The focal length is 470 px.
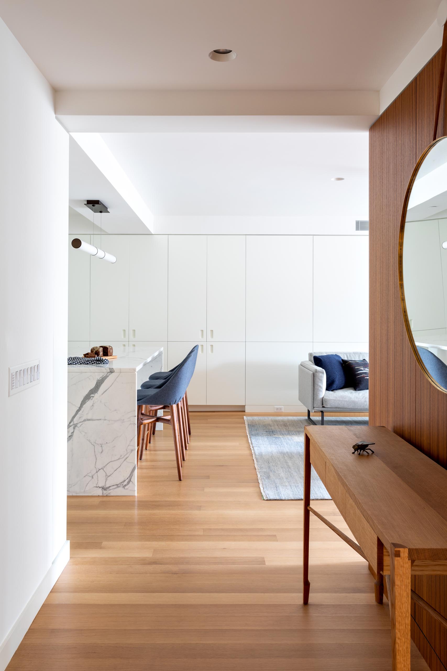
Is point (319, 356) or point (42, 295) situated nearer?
point (42, 295)

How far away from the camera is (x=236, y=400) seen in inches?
244

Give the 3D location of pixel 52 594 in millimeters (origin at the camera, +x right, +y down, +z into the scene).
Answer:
(-773, 1170, 2135)

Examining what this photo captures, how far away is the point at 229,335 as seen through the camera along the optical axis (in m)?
6.19

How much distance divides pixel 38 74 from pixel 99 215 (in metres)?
2.93

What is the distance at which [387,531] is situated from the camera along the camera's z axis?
3.54 feet

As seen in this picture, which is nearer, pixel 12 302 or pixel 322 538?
pixel 12 302

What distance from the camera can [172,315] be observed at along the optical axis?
243 inches

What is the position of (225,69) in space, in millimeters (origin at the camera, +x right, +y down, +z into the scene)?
(10, -1142, 2031)

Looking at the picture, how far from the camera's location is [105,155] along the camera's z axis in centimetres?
345

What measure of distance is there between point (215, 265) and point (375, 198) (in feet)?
12.9

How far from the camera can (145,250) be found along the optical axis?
6121 mm

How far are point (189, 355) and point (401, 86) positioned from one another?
2.55m

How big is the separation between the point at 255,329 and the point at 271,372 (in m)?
0.61

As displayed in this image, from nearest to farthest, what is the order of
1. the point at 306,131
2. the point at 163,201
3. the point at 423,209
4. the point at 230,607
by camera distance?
the point at 423,209, the point at 230,607, the point at 306,131, the point at 163,201

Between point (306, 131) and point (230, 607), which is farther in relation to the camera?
point (306, 131)

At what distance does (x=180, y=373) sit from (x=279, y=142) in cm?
185

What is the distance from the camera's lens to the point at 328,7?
164 centimetres

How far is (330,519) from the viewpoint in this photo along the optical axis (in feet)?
9.56

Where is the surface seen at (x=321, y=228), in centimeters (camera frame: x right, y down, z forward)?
(127, -139, 613)

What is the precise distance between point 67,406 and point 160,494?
2.96 feet

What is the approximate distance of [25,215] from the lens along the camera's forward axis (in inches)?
74.1

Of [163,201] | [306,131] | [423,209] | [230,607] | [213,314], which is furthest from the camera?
[213,314]
